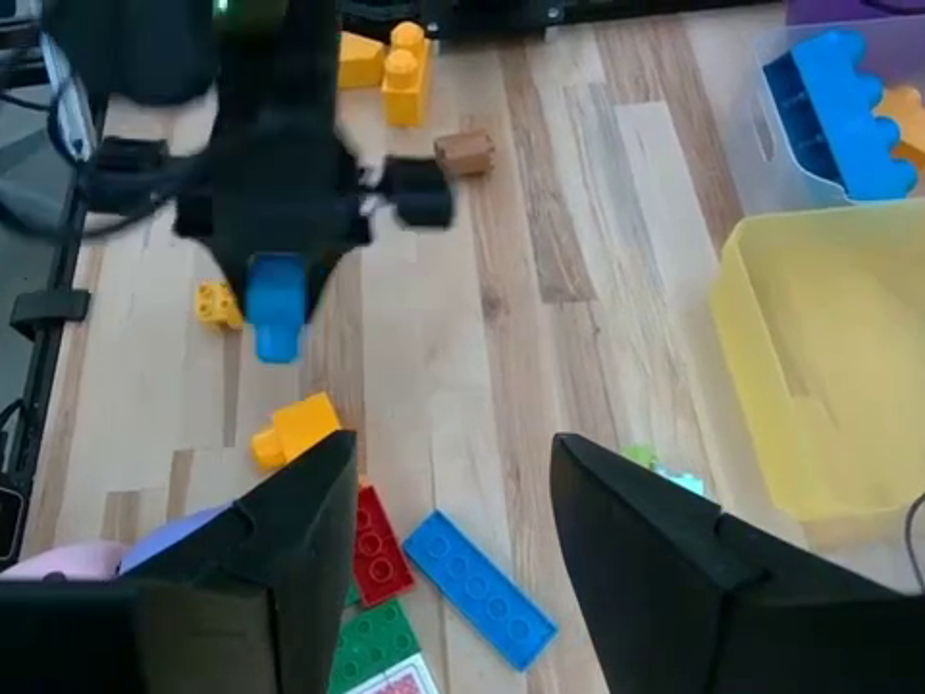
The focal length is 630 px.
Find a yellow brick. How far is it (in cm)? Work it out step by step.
Pixel: (361, 56)
Edges: (360, 37), (360, 87)
Size in the image = 87 - 37 = 50 px
Physical size ≈ 4.2 cm
Depth = focal length * physical size / size in the image = 630 * 4.2 / 50 = 52.9 cm
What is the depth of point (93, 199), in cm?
29.3
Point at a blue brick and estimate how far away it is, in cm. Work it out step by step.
Pixel: (494, 604)
Edges: (417, 528), (540, 651)
Size in the image = sqrt((540 - 417)^2 + (651 - 528)^2) = 174 px
Physical size ≈ 9.6 cm
Depth = focal length * physical size / size in the image = 630 * 9.6 / 174 = 34.8 cm
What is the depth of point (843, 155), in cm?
43.0
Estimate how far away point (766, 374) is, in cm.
36.5
